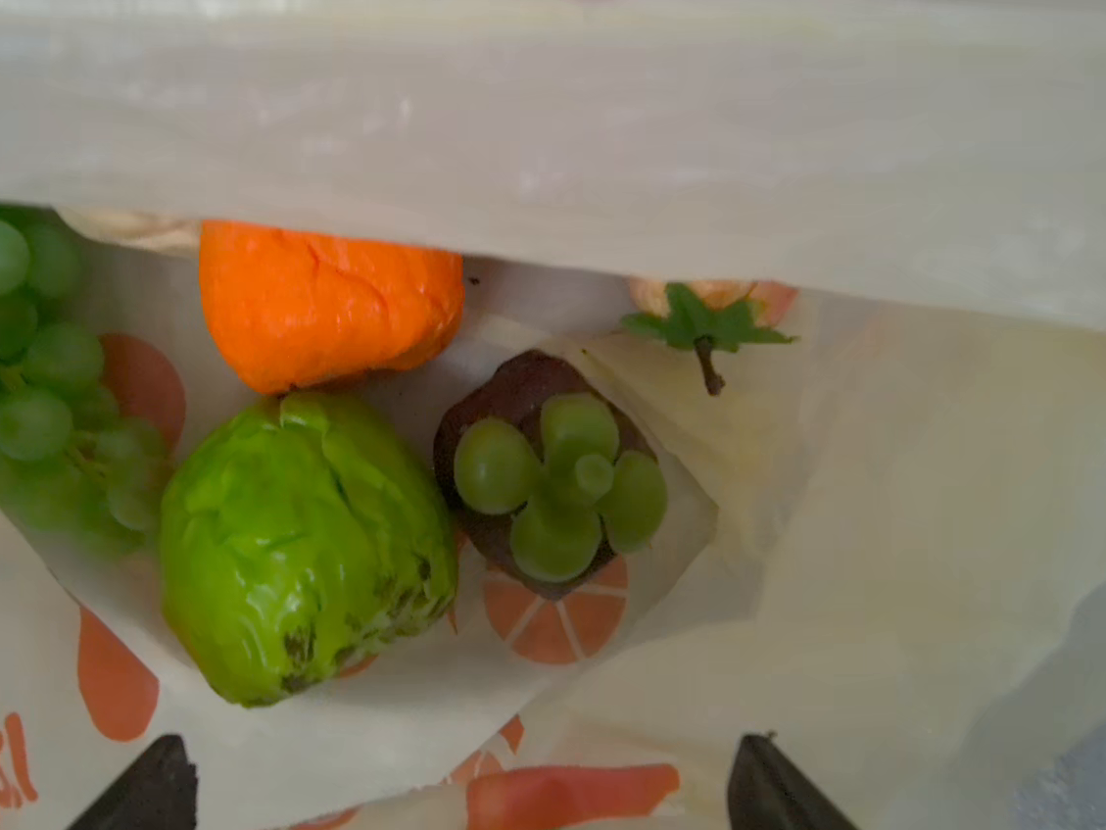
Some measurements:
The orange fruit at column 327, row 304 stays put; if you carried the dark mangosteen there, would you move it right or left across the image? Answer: left
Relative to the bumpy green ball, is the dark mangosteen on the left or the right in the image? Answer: right
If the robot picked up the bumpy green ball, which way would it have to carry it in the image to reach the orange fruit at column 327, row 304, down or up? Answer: up
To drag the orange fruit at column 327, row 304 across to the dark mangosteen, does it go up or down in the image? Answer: down
